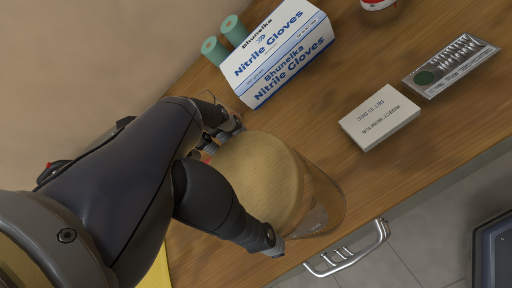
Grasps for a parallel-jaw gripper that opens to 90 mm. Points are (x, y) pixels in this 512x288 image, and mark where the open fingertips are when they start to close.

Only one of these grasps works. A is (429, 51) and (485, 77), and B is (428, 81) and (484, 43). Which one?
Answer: A

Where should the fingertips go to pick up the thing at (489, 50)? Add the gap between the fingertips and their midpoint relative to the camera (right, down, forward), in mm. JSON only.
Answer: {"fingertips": [[424, 57], [471, 84]], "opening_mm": 74, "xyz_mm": [271, -105, 310]}

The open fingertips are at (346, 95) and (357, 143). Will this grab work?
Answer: No

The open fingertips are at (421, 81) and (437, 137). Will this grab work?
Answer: No

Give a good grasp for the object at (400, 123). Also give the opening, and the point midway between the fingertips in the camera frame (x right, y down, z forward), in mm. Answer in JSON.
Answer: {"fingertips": [[359, 103], [398, 138]], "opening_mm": 82, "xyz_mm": [187, -37, 336]}

